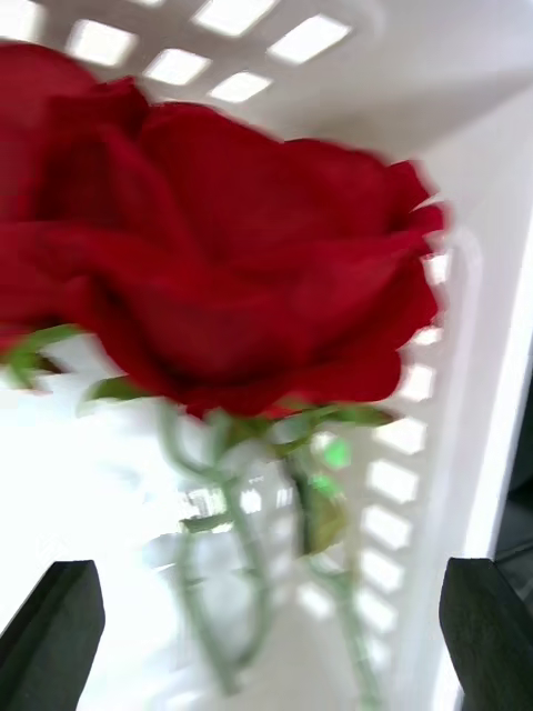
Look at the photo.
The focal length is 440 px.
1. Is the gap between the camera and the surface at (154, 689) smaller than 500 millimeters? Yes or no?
Yes.
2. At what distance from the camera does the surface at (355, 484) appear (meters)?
I'd estimate 0.220 meters.
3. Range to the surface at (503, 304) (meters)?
It's about 0.162 meters away.
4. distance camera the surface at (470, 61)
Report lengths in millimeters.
Roughly 126 millimeters.
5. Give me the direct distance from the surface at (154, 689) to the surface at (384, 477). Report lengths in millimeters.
I'd say 170 millimeters.
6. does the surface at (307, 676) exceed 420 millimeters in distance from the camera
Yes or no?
No.
